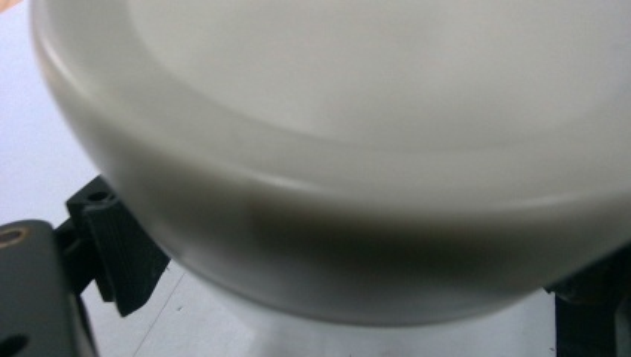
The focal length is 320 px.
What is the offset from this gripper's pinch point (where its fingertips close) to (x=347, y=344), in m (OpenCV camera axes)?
(0.012, 0.091, 0.060)

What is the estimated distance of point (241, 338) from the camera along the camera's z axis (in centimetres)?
16.7

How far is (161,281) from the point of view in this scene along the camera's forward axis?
0.181 metres

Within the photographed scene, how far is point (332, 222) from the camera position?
6.2 cm

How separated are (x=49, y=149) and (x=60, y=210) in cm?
5.4

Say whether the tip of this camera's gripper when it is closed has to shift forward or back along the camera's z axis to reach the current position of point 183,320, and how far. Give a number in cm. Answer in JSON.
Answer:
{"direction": "forward", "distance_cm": 6.3}

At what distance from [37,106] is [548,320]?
37.4cm

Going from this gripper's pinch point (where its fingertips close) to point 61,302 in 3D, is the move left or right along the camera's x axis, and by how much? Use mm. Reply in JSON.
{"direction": "left", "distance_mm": 47}

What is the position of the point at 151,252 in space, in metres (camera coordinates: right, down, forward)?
(-0.042, 0.019, 0.081)

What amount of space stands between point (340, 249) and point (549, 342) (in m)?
0.178

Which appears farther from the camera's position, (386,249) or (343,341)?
(343,341)

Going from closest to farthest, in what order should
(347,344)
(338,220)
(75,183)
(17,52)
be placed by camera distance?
(338,220) < (347,344) < (75,183) < (17,52)

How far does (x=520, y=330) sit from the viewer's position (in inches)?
6.85

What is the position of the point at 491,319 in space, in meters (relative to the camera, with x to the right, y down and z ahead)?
(0.097, 0.078, 0.177)

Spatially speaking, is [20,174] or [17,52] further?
[17,52]

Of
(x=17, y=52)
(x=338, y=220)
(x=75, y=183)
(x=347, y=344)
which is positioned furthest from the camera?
(x=17, y=52)

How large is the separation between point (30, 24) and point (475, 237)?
0.409 m

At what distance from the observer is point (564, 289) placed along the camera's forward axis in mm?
73

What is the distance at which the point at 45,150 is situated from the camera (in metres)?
0.225

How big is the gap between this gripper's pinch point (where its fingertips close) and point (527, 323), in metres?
0.156

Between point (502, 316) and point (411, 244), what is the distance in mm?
156

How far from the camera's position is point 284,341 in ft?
0.549

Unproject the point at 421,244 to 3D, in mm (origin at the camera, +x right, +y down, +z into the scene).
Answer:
(21, 13, 63)

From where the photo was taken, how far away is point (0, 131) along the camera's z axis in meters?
0.232

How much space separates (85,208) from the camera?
7.0cm

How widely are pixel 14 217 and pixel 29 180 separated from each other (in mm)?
27

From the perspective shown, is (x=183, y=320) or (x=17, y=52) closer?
(x=183, y=320)
